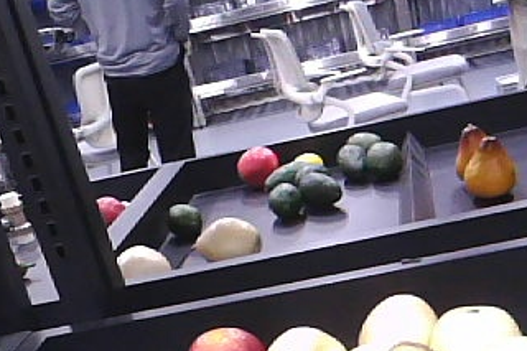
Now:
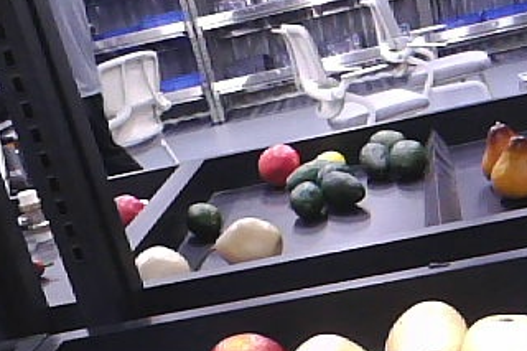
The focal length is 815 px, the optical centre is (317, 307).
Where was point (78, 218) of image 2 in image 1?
[60, 217]
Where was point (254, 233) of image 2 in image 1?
[233, 232]
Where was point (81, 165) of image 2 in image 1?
[64, 166]
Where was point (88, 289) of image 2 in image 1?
[70, 287]
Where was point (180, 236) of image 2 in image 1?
[161, 236]
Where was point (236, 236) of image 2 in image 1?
[215, 236]
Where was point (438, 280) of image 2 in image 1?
[410, 275]
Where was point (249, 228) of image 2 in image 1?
[228, 227]
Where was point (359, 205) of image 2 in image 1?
[337, 205]
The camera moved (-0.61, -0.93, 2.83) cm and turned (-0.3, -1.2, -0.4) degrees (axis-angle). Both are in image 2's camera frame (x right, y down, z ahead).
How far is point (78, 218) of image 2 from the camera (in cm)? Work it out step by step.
Match in image 1: (60, 217)
Lens distortion: small
With the camera's turn undone = (60, 217) rotated by (0.3, 1.2, 0.4) degrees = (79, 212)
Disparity in y = 212 - 218 = -6 px, too small to triangulate
Depth: about 83.3 cm
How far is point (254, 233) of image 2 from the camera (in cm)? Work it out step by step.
Match in image 1: (233, 232)
Lens distortion: small
With the camera's turn undone = (233, 232) rotated by (0.3, 1.2, 0.4) degrees = (251, 227)
Disparity in y = 227 - 233 = -6 px, too small to triangulate
Depth: about 107.9 cm
